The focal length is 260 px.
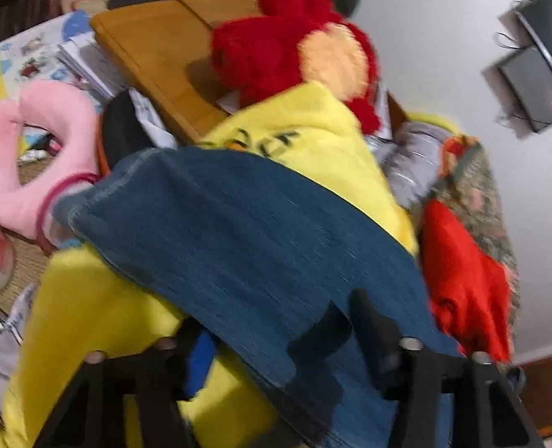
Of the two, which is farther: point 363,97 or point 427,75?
point 427,75

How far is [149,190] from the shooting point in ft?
0.391

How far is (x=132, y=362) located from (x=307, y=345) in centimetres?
6.7

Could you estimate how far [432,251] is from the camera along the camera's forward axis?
11.30 inches

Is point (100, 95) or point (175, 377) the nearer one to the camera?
point (175, 377)

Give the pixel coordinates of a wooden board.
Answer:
(155,53)

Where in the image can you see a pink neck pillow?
(34, 157)

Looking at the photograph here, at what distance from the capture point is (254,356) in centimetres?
8.5

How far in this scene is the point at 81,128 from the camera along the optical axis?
0.201 metres

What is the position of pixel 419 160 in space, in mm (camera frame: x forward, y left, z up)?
(390, -250, 114)

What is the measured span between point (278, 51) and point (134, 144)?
0.168 meters

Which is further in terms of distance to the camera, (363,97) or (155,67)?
(363,97)

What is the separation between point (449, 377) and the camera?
0.053 metres

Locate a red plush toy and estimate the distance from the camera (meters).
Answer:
(288, 41), 0.218 meters

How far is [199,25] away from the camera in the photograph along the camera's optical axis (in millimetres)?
271

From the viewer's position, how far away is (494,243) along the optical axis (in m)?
0.465

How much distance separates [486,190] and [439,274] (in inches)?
14.08

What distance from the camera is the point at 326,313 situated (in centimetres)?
10.2

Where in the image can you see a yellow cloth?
(92, 307)

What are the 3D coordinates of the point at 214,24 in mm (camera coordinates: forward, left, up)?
(283, 94, 293)

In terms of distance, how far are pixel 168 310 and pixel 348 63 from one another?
0.334 meters
